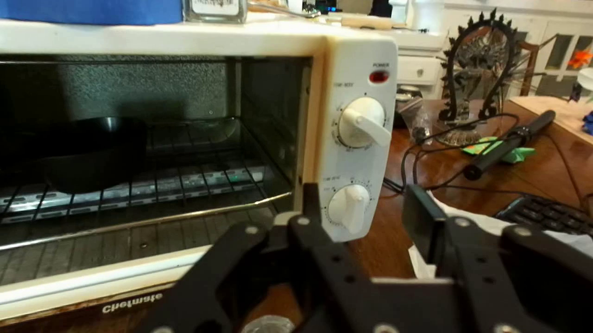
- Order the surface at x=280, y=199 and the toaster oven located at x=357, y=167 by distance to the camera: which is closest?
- the toaster oven located at x=357, y=167
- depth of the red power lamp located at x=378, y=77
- 249 mm
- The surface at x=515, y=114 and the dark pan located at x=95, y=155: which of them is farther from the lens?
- the surface at x=515, y=114
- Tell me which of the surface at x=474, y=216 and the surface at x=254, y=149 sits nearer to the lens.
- the surface at x=474, y=216
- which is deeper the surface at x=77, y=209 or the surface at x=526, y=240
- the surface at x=77, y=209
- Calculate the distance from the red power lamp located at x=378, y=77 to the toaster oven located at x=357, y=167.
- 73 mm
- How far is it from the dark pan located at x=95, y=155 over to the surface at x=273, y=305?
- 177 mm
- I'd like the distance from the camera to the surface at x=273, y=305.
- 268 mm
